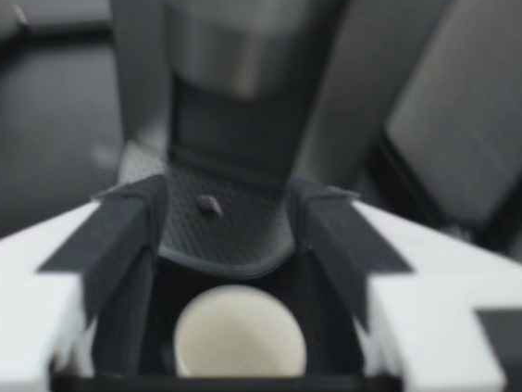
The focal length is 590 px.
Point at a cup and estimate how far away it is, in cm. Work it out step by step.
Location: (234, 331)
Edges: (175, 331), (301, 331)
Size in the image = 301 - 175 = 126 px
Physical size ≈ 8.0 cm
Depth = focal length · physical size / size in the image = 590 · 8.0 / 126 = 37.5 cm
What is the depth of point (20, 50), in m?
0.66
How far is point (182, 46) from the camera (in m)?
0.34
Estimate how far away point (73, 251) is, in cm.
7.7
